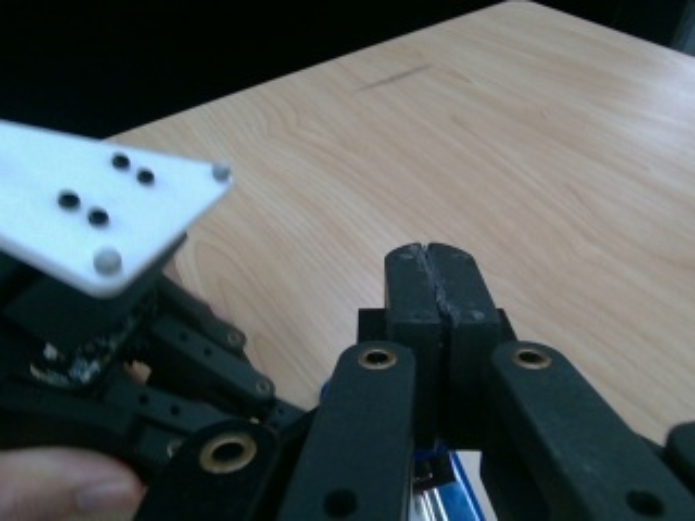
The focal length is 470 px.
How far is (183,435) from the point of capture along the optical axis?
0.152 metres

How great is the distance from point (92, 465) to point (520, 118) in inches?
14.14

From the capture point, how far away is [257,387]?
17.4 centimetres

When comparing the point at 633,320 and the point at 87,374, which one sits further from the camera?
the point at 633,320

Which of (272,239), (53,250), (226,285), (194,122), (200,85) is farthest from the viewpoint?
(200,85)

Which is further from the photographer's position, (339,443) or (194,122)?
(194,122)

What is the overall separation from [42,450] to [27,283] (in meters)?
0.049

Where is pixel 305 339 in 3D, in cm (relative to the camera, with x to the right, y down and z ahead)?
(-2.2, 4.1, 25.0)

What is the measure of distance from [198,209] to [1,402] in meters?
0.072

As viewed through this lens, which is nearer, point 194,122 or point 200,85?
point 194,122

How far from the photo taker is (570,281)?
256 mm

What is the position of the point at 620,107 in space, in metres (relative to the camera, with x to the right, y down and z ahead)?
(0.224, -0.126, 0.369)

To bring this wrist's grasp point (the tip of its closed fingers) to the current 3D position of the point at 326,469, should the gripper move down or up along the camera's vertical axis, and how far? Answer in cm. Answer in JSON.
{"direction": "down", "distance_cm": 1.6}

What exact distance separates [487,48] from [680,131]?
205 mm

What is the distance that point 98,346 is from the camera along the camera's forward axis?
0.148 metres

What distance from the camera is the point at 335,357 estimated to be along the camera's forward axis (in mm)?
241

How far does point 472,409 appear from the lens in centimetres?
7.8

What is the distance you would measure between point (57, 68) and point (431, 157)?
0.512 meters

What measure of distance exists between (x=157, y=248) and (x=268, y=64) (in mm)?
691

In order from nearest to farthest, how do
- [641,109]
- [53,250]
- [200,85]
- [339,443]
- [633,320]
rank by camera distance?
[339,443]
[53,250]
[633,320]
[641,109]
[200,85]

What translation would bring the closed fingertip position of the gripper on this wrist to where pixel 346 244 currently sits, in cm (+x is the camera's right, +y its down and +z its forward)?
(-1.9, -1.7, 18.4)

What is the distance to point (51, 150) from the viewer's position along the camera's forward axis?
12.2 cm

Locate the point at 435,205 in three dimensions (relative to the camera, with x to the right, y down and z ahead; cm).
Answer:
(5.9, -3.7, 31.2)

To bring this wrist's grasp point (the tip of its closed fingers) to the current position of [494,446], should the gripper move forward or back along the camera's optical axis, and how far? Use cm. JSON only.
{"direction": "back", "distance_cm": 3.9}

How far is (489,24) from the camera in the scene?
1.650 ft

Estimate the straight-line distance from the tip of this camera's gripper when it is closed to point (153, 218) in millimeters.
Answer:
71

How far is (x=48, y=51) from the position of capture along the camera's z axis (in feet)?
1.939
